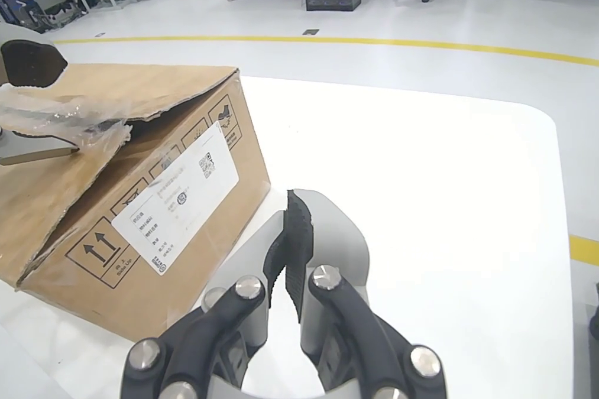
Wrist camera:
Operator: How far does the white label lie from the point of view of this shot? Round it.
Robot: 24 cm
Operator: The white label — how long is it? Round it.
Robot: 13 cm
